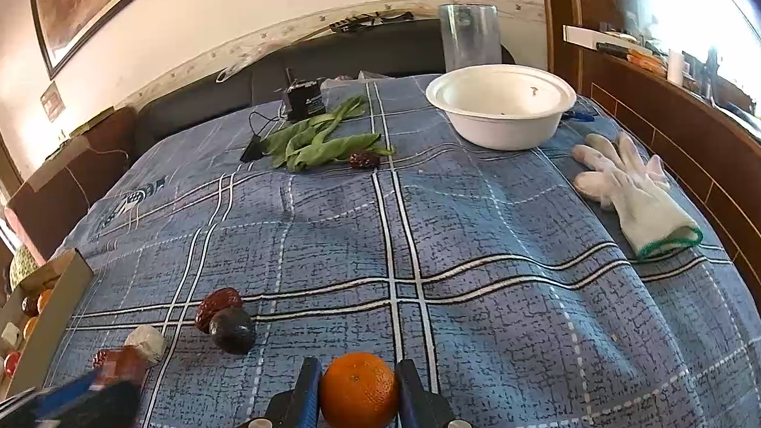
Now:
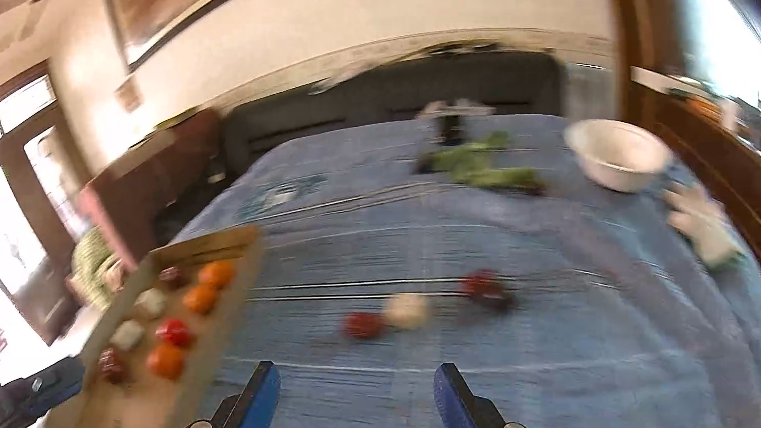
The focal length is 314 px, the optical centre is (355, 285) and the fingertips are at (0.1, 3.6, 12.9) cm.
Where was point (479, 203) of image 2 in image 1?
[274, 192]
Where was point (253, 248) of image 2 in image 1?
[64, 277]
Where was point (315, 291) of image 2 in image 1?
[101, 320]
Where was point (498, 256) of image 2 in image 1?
[264, 264]
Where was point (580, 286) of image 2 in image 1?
[365, 303]
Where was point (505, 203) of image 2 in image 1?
[306, 186]
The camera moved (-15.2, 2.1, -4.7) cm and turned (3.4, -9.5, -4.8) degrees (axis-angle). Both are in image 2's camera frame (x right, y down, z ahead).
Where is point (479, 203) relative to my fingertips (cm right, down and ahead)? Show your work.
Match in image 1: (274, 192)
Lens distortion: too large to triangulate
Depth ≈ 31.1 cm
Right of the camera ≈ 13.3 cm
Down from the camera ≈ -8.8 cm
From the fingertips = (right, down, depth) - fingertips = (13.3, -8.8, 31.1) - (0.1, 3.6, 12.9) = (13.2, -12.4, 18.2) cm
Between the fingers? no
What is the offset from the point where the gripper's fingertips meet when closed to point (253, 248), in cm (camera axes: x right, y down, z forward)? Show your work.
Match in image 1: (64, 277)
Lens distortion: too large to triangulate
Depth ≈ 30.7 cm
Right of the camera ≈ -10.4 cm
Down from the camera ≈ -3.8 cm
From the fingertips = (right, down, depth) - fingertips = (-10.4, -3.8, 30.7) - (0.1, 3.6, 12.9) = (-10.5, -7.4, 17.8) cm
Between the fingers? no
